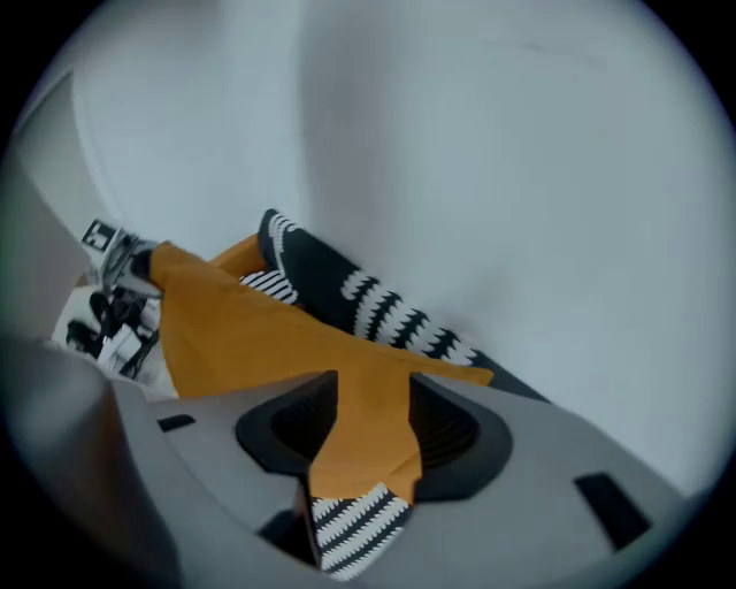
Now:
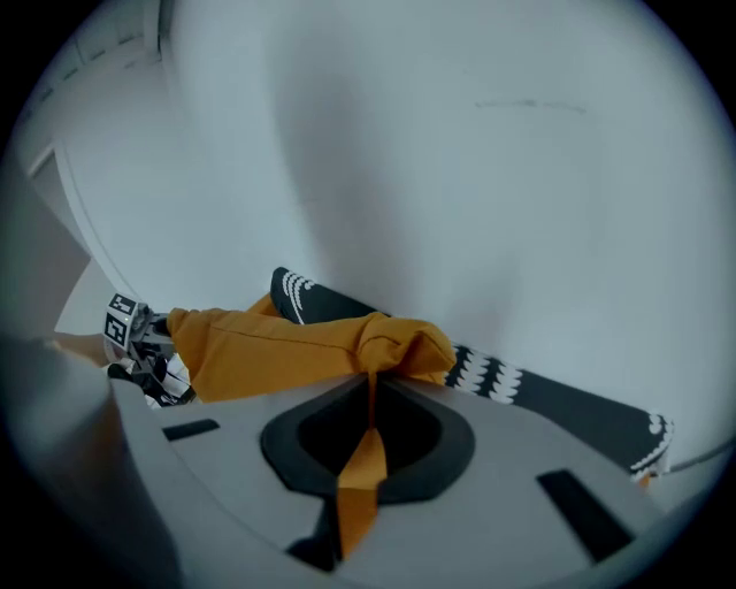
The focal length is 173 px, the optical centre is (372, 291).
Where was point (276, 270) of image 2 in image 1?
[266, 212]
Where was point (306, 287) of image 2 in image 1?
[289, 229]
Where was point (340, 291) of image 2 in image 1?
[322, 240]
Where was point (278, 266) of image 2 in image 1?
[269, 207]
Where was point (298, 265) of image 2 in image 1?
[286, 206]
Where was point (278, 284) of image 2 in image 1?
[266, 225]
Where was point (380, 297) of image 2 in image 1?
[352, 245]
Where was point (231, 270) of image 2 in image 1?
[224, 206]
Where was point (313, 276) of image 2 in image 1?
[297, 219]
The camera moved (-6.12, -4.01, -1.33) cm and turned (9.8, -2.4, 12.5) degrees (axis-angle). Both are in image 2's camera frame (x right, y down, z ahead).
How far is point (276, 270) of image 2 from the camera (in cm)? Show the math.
Same point in image 1: (266, 212)
Lens distortion: too large to triangulate
Depth: about 86.4 cm
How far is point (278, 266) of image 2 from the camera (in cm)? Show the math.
Same point in image 1: (269, 207)
Lens distortion: too large to triangulate
Depth: about 84.1 cm
